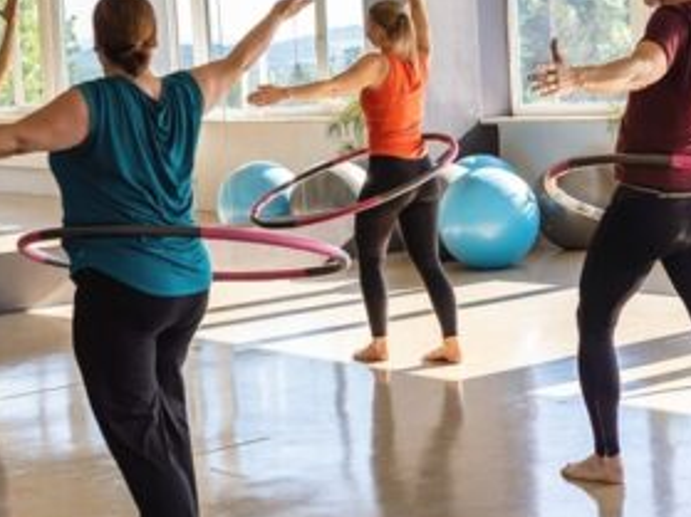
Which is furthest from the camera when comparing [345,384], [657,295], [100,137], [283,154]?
[283,154]

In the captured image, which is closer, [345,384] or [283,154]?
[345,384]

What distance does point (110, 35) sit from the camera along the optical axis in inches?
157

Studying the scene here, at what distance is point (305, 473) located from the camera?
5.49 m

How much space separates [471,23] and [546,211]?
1619 millimetres

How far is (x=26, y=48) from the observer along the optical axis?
9.40 metres

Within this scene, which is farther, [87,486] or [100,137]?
[87,486]

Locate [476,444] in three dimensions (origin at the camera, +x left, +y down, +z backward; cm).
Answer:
(-44, 62, -576)

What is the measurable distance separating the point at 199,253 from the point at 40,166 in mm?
5319

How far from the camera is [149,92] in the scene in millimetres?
3973

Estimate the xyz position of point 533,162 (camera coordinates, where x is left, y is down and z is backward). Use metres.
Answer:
(-1.30, -0.66, -11.89)

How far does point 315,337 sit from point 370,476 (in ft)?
9.25

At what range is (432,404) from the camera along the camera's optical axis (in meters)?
6.45

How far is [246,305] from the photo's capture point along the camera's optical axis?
936 centimetres

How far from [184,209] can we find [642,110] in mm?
1391

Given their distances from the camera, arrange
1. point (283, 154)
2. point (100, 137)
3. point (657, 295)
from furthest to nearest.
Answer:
point (283, 154)
point (657, 295)
point (100, 137)

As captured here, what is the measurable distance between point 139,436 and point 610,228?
151 centimetres

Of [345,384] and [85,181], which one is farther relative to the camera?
[345,384]

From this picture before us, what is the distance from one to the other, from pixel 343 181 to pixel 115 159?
6.43 metres

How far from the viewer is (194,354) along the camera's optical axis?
7880mm

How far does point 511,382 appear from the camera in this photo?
6.79m

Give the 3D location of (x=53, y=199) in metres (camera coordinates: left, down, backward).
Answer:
(1.55, -0.32, -9.28)

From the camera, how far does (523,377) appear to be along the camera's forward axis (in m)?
6.88
